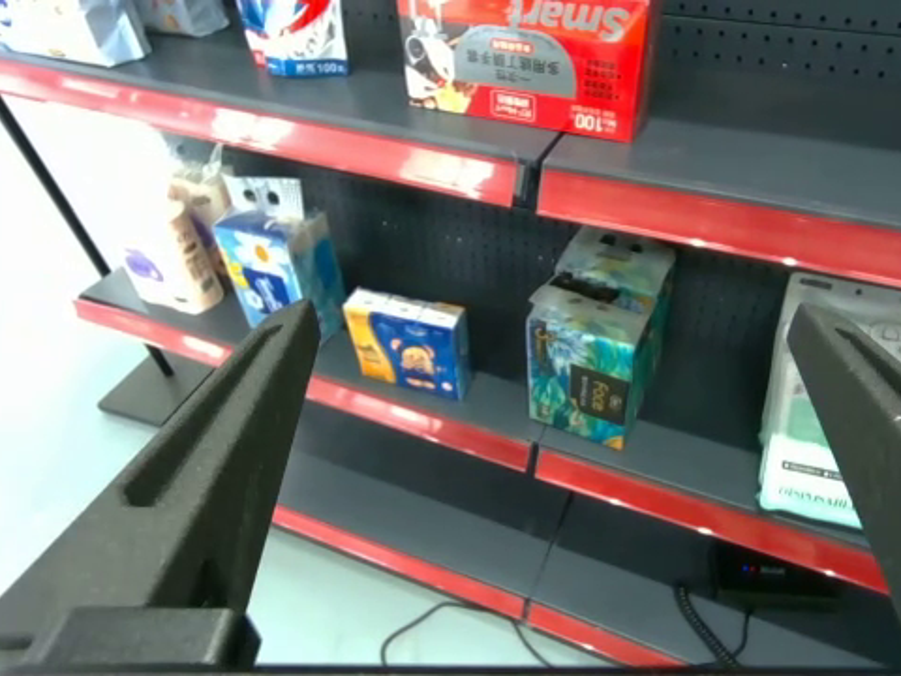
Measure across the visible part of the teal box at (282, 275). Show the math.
True span ~ 15.0 cm
Edge pixels: (235, 288), (336, 261)
Span in the image = sqrt((336 - 235)**2 + (288 - 261)**2) = 105 px
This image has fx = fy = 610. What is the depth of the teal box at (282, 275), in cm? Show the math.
Depth = focal length * true span / span in the image = 610 * 15.0 / 105 = 87.1 cm
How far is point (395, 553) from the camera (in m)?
1.061
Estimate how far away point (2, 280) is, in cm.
156.1
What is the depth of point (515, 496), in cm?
113.7
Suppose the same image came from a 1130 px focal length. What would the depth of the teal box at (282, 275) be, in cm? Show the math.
Depth = focal length * true span / span in the image = 1130 * 15.0 / 105 = 161.4 cm
